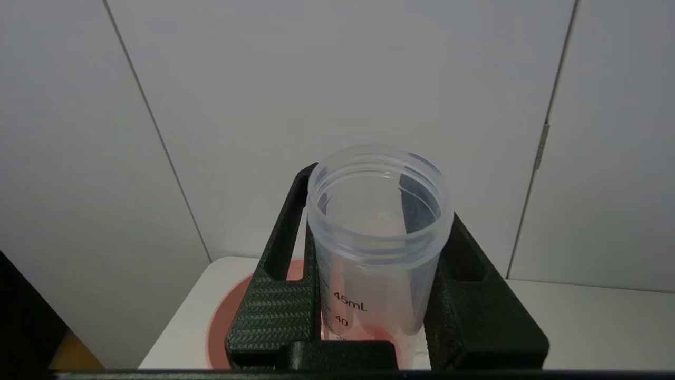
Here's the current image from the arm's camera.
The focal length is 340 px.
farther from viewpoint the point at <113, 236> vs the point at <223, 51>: the point at <113, 236>
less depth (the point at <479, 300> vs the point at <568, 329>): the point at <479, 300>
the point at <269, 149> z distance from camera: 15 inches
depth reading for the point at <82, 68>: 14 inches
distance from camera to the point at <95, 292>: 24 inches
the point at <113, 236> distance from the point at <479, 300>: 22 inches
